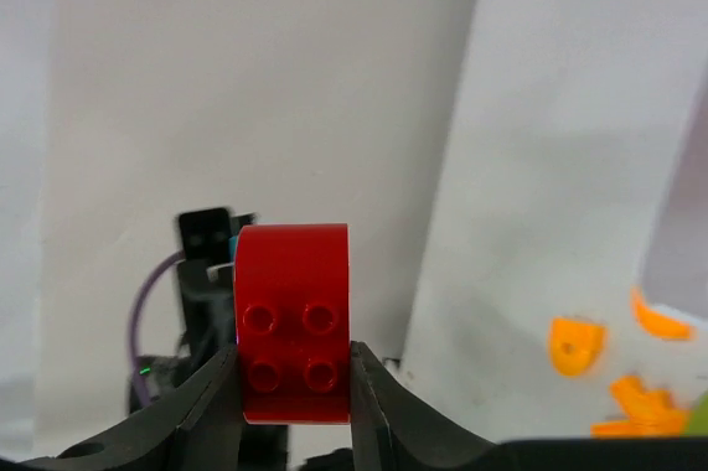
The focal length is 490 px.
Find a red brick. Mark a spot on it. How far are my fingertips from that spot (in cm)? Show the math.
Where the fingertips would meet: pixel (297, 353), depth ~ 14.9 cm
Red brick: pixel (294, 324), depth ~ 13.3 cm
Forward = object depth - fingertip depth = 13.3 - 14.9 = -1.6 cm
Right of the fingertips ~ 0.0 cm
Down from the fingertips ~ -1.0 cm
Distance = sqrt(forward**2 + right**2 + down**2) = sqrt((-1.6)**2 + 0.0**2 + (-1.0)**2) = 1.9 cm
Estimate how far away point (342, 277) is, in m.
0.131
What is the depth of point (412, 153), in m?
0.728
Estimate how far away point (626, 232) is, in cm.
30.8
